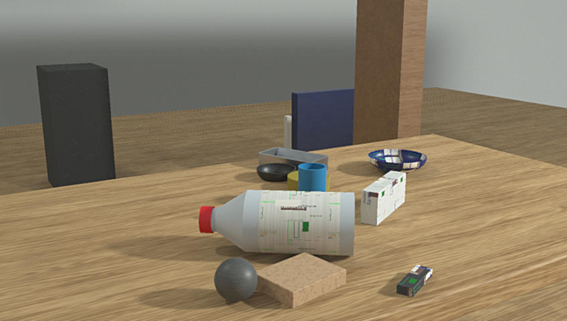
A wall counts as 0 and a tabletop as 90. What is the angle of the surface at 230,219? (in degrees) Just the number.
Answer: 20
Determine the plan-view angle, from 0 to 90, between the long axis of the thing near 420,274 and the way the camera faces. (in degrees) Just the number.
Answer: 33
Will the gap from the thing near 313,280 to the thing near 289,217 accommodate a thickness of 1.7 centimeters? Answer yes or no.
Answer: No.
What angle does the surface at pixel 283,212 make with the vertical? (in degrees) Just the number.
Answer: 37
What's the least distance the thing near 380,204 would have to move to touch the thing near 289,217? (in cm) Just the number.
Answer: 6.1
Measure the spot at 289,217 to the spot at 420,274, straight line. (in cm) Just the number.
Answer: 14.2
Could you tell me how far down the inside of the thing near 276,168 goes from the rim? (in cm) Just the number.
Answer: 1.3
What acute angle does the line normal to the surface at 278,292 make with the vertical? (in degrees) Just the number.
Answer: 90
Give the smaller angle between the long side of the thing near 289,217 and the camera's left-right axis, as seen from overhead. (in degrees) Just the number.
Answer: 5
